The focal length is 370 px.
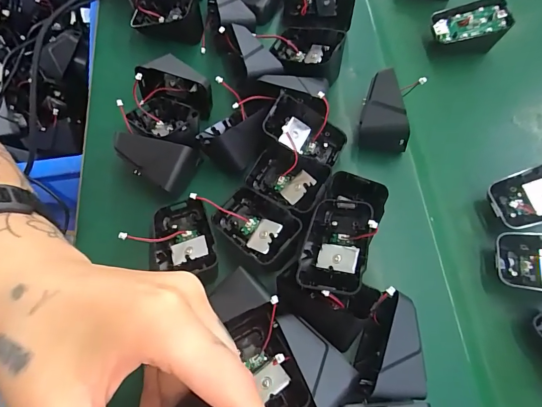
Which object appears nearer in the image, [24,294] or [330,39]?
[24,294]

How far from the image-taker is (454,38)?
14.47 inches

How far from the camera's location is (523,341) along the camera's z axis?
0.281 meters

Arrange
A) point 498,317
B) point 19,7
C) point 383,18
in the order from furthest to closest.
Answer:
point 19,7 → point 383,18 → point 498,317

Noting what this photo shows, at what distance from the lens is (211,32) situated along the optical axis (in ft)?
1.257

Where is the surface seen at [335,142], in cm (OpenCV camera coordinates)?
(5.8, -5.4, 32.4)

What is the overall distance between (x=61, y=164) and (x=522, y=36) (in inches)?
49.40

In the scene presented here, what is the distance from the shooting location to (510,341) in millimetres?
283

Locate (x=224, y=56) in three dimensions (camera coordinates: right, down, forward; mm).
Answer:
(-48, -151, 375)

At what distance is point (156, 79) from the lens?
33.9 cm

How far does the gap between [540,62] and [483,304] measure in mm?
1084

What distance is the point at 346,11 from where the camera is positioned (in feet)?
1.200

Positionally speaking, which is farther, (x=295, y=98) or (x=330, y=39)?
(x=330, y=39)

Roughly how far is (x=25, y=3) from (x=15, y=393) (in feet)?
1.861

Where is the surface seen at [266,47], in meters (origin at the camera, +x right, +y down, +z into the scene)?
(-0.004, -0.148, 0.346)

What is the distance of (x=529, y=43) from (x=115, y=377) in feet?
4.364

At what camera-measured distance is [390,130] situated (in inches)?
11.86

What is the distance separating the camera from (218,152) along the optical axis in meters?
0.303

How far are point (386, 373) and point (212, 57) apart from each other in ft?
1.072

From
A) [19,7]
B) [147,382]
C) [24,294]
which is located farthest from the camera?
[19,7]

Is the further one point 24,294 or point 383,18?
point 383,18

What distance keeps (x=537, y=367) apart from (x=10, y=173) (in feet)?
1.328

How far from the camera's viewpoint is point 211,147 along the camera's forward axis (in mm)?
299
